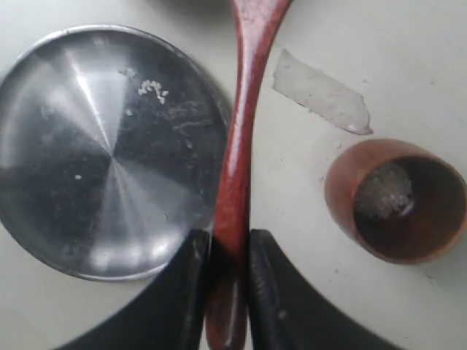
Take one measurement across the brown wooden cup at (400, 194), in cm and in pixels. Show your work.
Actual size ≈ 6.4 cm
Endpoints: (367, 250), (426, 151)
Apparent size = sqrt((426 - 367)^2 + (250 - 151)^2) = 115 px
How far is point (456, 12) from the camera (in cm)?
25.6
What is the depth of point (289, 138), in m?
0.277
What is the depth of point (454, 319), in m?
0.283
